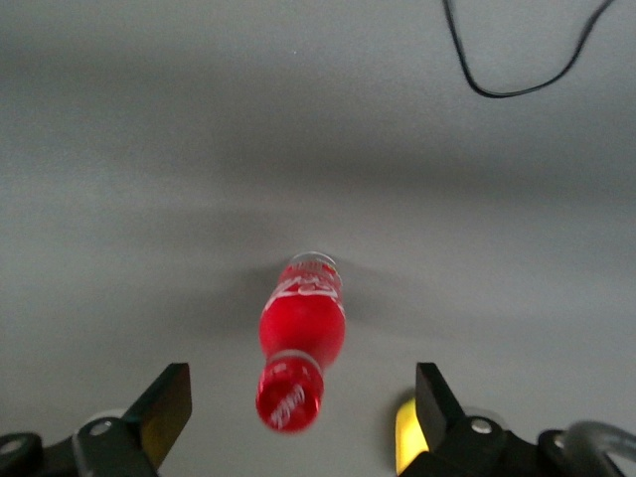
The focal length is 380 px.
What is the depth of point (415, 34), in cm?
30.2
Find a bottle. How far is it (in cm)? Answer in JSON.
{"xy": [301, 333], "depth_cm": 19.5}
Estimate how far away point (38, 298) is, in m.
0.345
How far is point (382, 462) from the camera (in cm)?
36.6
